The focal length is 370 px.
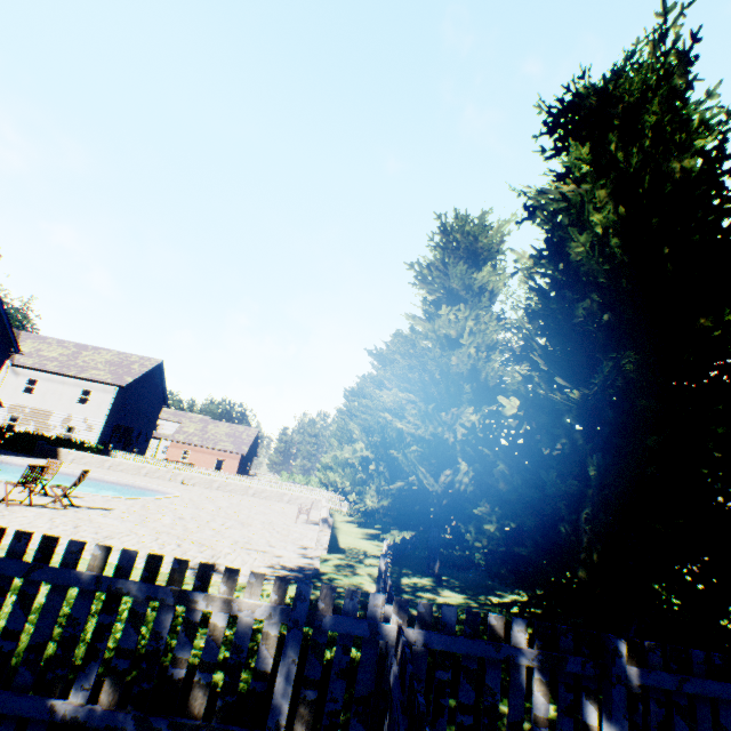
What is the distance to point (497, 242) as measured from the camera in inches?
581

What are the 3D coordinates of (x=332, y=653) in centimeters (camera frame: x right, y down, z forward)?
(-45, 403, 511)

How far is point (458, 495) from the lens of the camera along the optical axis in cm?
1219

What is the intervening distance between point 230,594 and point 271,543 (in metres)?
9.48

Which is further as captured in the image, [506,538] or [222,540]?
[222,540]

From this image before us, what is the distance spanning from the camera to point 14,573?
9.10 feet

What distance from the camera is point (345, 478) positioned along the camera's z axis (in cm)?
2069

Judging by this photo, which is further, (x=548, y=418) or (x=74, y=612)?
(x=548, y=418)

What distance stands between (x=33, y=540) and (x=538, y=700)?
912cm

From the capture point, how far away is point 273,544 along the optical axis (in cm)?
1133

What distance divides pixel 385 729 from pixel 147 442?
48077 millimetres

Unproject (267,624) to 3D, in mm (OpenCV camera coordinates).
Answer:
(-774, 2050, 2896)

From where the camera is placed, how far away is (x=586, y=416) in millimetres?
5492

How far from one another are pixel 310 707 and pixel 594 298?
6.60 m

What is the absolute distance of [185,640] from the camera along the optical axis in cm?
281

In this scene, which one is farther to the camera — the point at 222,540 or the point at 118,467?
the point at 118,467

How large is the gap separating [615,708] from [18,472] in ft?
90.5

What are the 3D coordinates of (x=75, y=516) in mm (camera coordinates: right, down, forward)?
(-7879, 4118, 9945)

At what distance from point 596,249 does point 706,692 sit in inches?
203

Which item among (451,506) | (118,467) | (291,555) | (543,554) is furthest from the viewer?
(118,467)

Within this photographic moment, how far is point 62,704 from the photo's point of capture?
102 inches

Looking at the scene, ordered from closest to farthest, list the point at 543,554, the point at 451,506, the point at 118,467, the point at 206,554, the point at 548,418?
1. the point at 543,554
2. the point at 548,418
3. the point at 206,554
4. the point at 451,506
5. the point at 118,467

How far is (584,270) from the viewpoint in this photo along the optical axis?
242 inches
